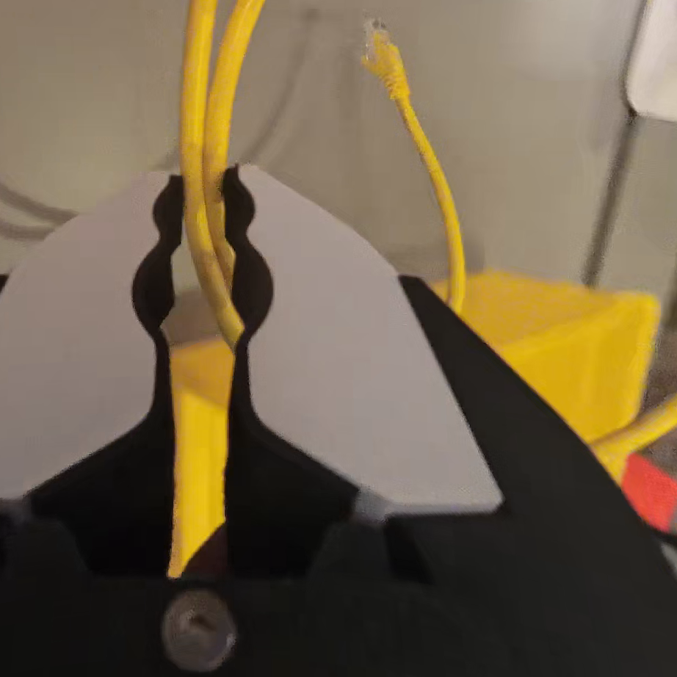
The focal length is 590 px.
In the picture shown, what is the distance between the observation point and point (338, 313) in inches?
3.57

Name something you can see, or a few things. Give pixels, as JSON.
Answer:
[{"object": "yellow cord", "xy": [198, 64]}]

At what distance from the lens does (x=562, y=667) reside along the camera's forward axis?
0.196 ft

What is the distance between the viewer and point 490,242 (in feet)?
1.509

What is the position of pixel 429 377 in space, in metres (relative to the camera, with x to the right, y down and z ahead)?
(0.010, 0.004, 0.084)

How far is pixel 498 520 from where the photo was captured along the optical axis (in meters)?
0.072

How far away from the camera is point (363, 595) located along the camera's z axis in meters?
0.059

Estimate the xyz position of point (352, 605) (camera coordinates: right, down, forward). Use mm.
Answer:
(0, 22, 58)

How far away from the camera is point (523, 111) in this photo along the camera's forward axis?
42.7 cm

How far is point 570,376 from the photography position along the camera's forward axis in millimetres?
471

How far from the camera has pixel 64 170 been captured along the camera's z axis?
0.226 metres
